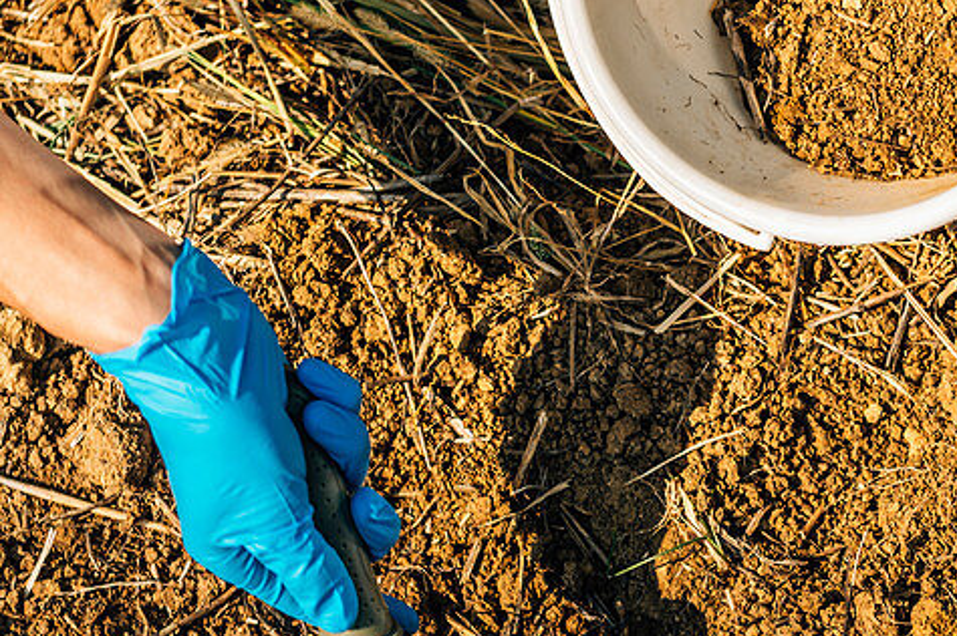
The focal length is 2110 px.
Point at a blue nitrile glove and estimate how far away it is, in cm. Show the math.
Location: (248, 445)
Endpoints: (174, 268), (343, 626)
Size in the image = √((343 − 174)² + (626 − 268)²) = 396 px
Physical size ≈ 15.5 cm
Distance = focal length × physical size / size in the image = 2110 × 15.5 / 396 = 82.6 cm
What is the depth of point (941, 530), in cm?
89.4
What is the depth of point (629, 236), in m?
0.949
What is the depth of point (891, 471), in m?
0.911
